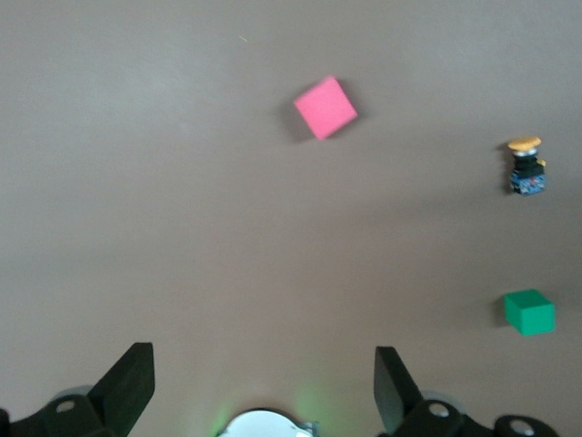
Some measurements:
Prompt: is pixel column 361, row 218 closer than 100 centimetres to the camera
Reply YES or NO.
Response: YES.

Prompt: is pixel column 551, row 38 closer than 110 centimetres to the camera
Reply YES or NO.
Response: YES.

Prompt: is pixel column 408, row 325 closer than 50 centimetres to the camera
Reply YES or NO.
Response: NO.

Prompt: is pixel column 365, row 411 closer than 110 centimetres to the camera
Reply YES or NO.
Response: YES.

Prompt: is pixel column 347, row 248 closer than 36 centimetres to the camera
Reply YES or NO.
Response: NO.

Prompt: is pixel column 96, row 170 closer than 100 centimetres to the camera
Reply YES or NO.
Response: YES.

